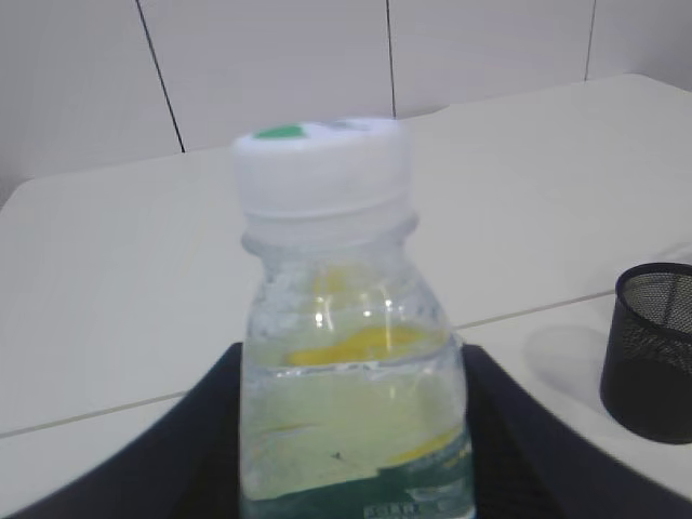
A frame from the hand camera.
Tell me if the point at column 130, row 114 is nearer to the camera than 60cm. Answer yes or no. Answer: No.
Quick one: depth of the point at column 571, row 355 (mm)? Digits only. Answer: 467
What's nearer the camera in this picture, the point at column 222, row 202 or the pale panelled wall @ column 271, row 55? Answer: point at column 222, row 202
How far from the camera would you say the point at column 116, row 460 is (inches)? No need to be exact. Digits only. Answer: 3
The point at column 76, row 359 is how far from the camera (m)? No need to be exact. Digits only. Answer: 0.53
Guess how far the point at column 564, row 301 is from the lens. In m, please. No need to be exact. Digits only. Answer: 0.53
